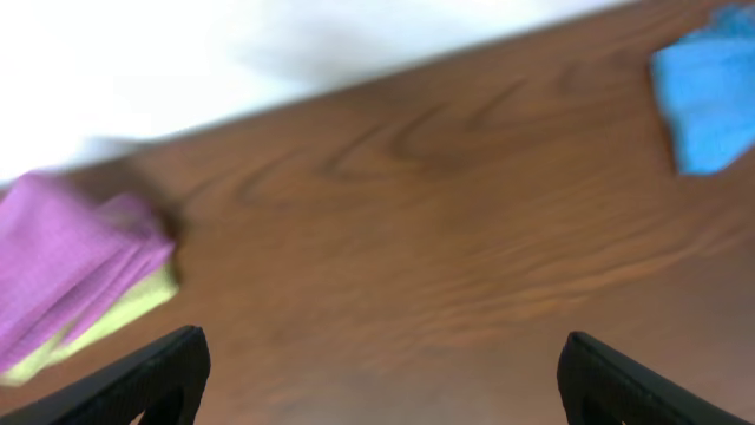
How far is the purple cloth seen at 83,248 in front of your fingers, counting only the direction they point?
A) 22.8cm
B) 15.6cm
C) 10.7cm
A) 22.8cm
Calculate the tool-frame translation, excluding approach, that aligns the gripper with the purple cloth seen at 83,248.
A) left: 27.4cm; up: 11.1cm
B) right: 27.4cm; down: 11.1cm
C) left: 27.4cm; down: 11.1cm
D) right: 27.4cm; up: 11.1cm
C) left: 27.4cm; down: 11.1cm
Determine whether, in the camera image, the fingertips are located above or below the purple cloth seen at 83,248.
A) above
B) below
B) below
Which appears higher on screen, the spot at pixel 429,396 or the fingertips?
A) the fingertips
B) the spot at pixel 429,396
A) the fingertips
